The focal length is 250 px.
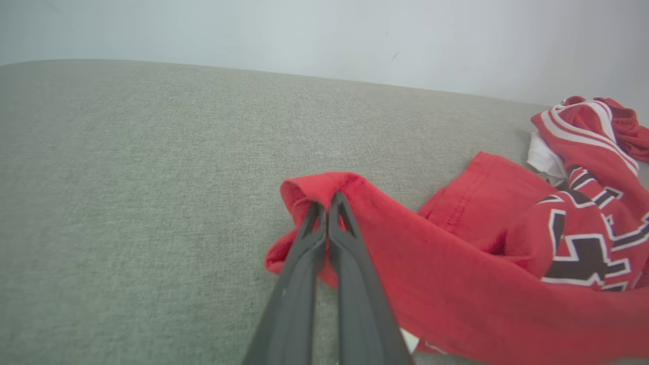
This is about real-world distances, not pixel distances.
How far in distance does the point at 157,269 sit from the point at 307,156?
0.12 m

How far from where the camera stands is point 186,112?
0.22 meters

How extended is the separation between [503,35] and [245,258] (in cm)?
67.9

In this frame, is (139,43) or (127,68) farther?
(139,43)

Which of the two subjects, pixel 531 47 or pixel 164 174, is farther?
pixel 531 47

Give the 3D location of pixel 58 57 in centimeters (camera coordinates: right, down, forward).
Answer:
(-45.8, -23.3, 39.0)

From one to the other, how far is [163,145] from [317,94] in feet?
0.57

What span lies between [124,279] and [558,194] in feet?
0.86

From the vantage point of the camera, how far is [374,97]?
1.020 ft

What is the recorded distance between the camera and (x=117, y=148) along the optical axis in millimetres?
173

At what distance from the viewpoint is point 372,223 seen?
122 millimetres

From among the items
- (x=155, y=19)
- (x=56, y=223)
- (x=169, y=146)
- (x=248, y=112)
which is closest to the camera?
(x=56, y=223)

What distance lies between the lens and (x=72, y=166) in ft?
0.51

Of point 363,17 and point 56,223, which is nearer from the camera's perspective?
point 56,223

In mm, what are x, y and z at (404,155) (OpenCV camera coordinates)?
(72, -34, 223)

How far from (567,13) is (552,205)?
0.66 meters

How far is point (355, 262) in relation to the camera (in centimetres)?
7.2

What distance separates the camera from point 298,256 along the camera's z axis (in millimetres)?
76

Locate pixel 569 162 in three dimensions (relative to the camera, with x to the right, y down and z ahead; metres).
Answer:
(0.221, -0.027, 0.213)

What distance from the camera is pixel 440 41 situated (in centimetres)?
49.6

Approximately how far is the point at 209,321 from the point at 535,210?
190 millimetres

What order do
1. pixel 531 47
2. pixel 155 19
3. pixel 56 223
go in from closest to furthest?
pixel 56 223 → pixel 155 19 → pixel 531 47

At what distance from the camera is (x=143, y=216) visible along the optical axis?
0.463ft
